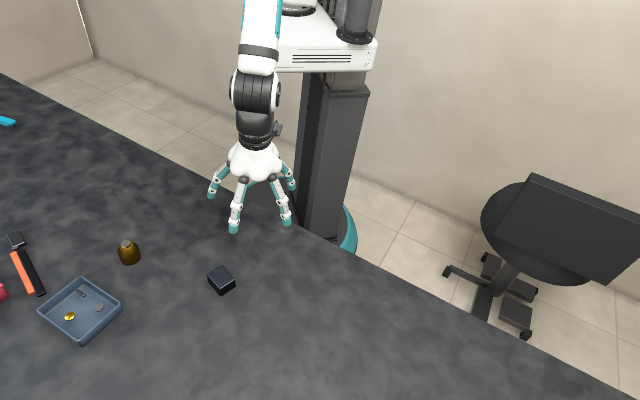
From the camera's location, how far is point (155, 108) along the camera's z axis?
248.0 centimetres

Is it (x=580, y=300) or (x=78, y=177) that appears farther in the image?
(x=580, y=300)

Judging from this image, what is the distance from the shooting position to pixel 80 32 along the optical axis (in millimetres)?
2647

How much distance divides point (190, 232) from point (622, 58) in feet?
5.080

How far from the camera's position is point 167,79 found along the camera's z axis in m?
2.590

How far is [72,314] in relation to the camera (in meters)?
0.681

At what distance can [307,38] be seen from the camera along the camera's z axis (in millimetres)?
868

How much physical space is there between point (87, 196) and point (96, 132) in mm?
264

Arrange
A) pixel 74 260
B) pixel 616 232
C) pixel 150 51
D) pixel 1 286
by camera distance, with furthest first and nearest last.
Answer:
pixel 150 51
pixel 616 232
pixel 74 260
pixel 1 286

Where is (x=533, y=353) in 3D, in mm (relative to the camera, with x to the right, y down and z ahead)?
(429, 309, 767)

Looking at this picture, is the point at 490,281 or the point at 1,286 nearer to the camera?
the point at 1,286

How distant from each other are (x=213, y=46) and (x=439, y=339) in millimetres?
2062

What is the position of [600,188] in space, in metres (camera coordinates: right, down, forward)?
(1.198, -0.049, 1.628)

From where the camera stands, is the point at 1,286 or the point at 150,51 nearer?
the point at 1,286

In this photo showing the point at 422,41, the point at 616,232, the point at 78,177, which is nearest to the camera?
the point at 78,177

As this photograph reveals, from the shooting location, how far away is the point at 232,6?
2003mm

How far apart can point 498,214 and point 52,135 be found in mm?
1437

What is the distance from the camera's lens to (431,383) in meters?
0.699

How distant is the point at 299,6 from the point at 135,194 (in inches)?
25.30

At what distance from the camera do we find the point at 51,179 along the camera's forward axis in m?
0.937

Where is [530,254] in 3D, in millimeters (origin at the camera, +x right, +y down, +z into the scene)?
(705, 183, 1277)

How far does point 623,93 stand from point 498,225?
0.720m

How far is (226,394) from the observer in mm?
643
